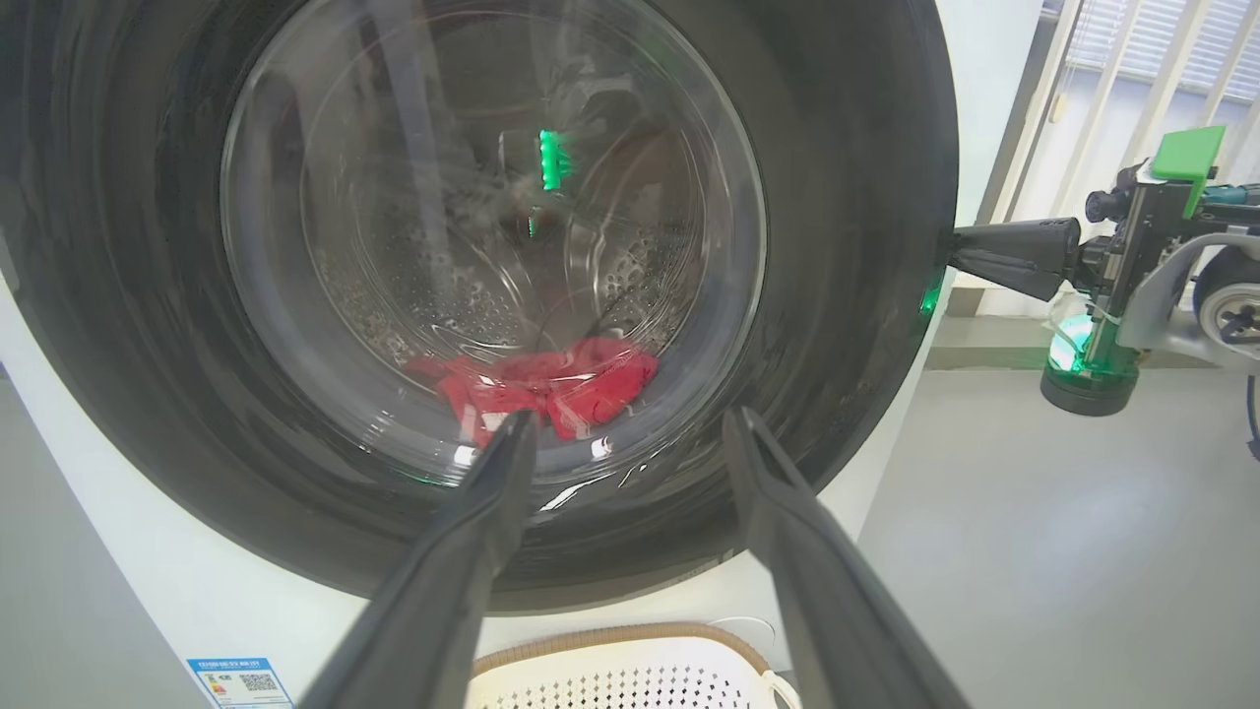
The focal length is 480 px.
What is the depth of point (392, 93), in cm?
26.6
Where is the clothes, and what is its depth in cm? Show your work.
Pixel: (551, 379)
Opposite edges: (450, 403), (650, 380)
Size in pixels = √((650 - 450)² + (403 - 380)²) = 201 px
Real size ≈ 16.2 cm
Depth = focal length · real size / size in pixels = 480 · 16.2 / 201 = 38.7 cm
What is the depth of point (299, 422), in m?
0.30
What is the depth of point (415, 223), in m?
0.33
